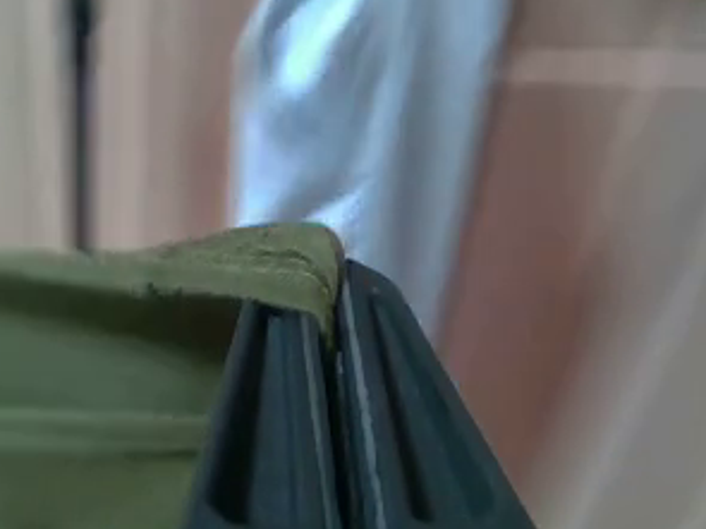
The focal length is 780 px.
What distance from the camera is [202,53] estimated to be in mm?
718

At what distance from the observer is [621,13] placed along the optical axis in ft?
1.749

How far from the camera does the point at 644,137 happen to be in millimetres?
562

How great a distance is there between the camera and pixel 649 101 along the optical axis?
0.551 metres

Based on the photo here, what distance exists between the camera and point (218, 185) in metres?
0.801
